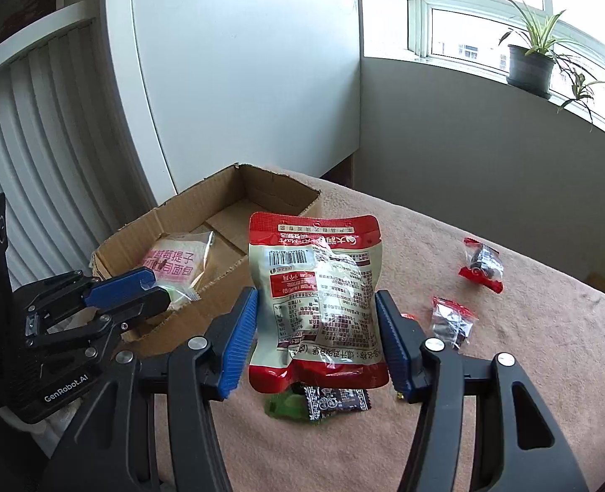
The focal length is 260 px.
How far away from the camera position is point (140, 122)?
0.258m

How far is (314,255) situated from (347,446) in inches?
5.97

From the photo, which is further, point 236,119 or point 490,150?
point 490,150

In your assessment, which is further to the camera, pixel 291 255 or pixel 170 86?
pixel 170 86

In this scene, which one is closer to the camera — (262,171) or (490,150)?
(262,171)

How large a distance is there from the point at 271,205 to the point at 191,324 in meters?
0.207

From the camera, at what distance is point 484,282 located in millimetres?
219

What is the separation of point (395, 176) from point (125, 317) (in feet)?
2.657

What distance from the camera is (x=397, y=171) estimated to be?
75.5 cm

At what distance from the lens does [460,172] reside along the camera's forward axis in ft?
2.032

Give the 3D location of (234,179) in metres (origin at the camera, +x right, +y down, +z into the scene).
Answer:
(-0.102, -0.097, 0.365)

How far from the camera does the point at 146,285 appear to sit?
16.2 centimetres

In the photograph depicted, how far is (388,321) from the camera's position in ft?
0.308

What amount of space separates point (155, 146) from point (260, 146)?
219 millimetres

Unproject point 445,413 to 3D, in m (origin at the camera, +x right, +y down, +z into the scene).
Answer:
(0.036, 0.044, 0.048)

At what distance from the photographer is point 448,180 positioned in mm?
659

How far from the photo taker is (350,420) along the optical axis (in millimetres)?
166

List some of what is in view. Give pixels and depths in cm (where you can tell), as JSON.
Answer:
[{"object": "box", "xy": [244, 197], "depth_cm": 39.0}, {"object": "red-ended packet", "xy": [481, 265], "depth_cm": 22.1}, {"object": "dark clear-wrapped bag", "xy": [454, 321]}, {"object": "red-and-white snack pouch", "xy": [318, 298], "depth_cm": 11.4}, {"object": "desk", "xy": [577, 375]}]
